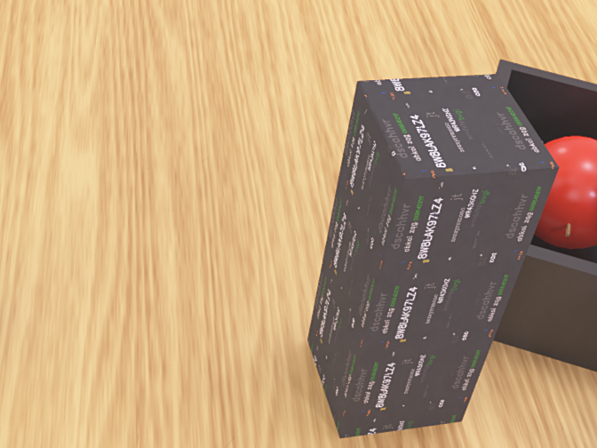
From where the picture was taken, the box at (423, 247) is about 46 centimeters away.
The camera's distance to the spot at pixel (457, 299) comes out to 50 centimeters.
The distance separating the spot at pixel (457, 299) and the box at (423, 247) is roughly 5 centimeters.
